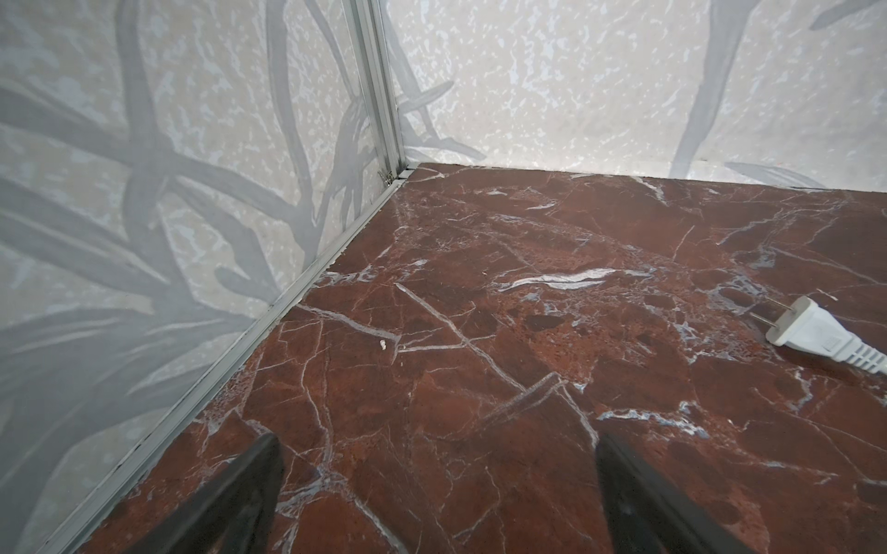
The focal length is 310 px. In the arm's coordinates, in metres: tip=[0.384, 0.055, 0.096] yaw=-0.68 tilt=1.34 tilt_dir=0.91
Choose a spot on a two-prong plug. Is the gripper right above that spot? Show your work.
Two-prong plug: at (811, 336)
Spot straight below the gripper: (459, 538)
Gap right in the picture ≈ 0.219 m
Gap up in the picture ≈ 0.079 m
Picture right, in the arm's axes = (cos(yaw), sin(yaw)) = (cos(-0.68), sin(-0.68)) = (0.778, -0.629)
Picture up, in the arm's axes = (-sin(yaw), cos(yaw)) = (0.629, 0.778)
Move = gap right · picture right + gap up · picture up = 0.219 · (0.778, -0.629) + 0.079 · (0.629, 0.778) = (0.220, -0.076) m
Target = tip + move = (0.384, 0.055) + (0.220, -0.076) = (0.604, -0.021) m
Length of the move = √(0.220² + (-0.076)²) = 0.233 m
Lined up (within 0.02 m)? 0.233 ≥ 0.02, so no
